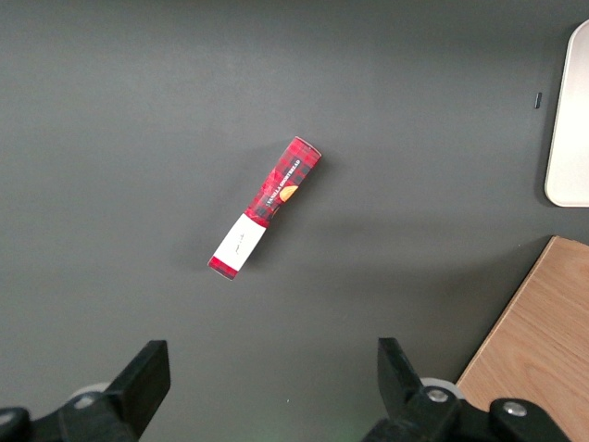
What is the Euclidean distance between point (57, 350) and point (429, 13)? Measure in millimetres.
Approx. 788 millimeters.
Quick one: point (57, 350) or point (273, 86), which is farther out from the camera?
Point (57, 350).
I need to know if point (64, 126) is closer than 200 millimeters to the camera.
No.
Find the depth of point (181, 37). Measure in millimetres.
Approx. 500 millimeters.
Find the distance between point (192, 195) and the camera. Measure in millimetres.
Approx. 551 millimeters.
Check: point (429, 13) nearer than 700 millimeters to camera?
Yes.
